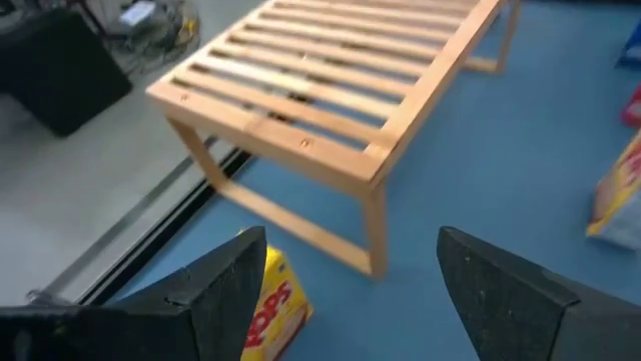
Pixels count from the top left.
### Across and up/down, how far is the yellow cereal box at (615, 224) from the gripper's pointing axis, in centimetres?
24.9 to the right, 7.6 down

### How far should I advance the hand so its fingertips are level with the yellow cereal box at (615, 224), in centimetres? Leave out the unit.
16.0

